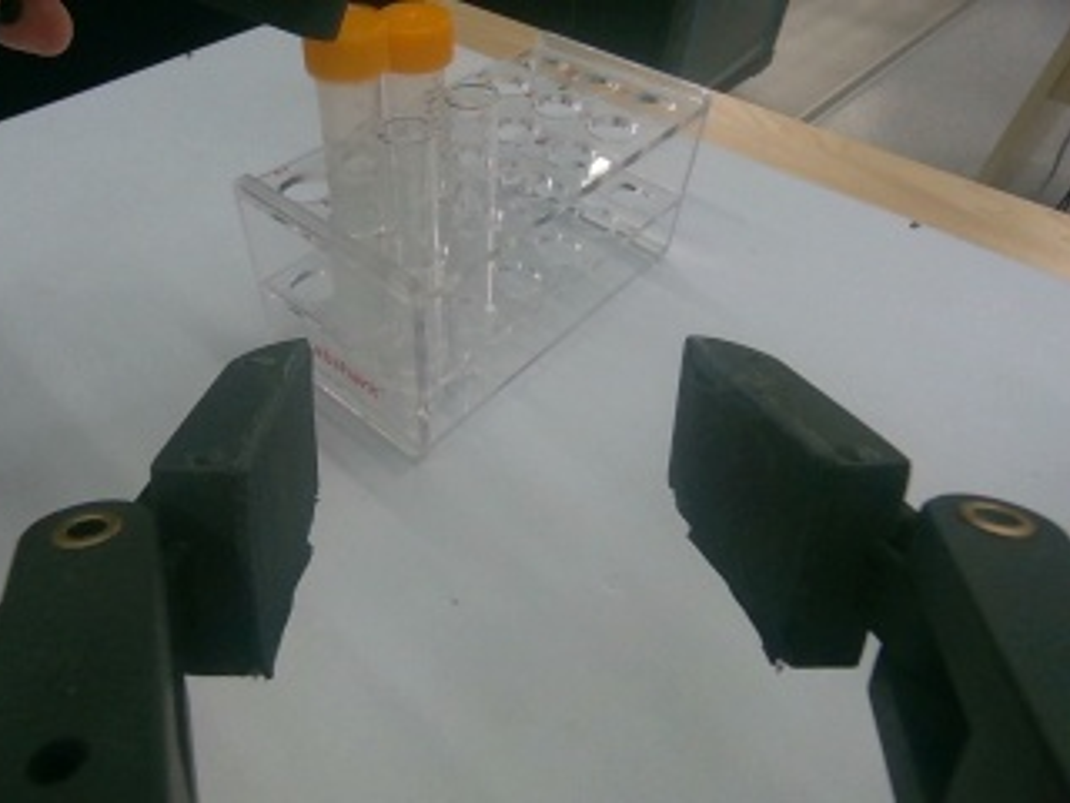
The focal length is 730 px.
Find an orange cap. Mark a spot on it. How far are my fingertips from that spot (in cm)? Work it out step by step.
Where the fingertips would meet: pixel (501, 443), depth ~ 11.2 cm
Orange cap: pixel (352, 58), depth ~ 17.3 cm
Forward = object depth - fingertip depth = 17.3 - 11.2 = 6.1 cm
Right of the fingertips ~ -3.1 cm
Down from the fingertips ~ -8.8 cm
Distance = sqrt(forward**2 + right**2 + down**2) = sqrt(6.1**2 + (-3.1)**2 + (-8.8)**2) = 11.1 cm
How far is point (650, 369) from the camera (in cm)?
27.2
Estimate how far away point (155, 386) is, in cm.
26.4
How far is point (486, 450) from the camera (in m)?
0.25
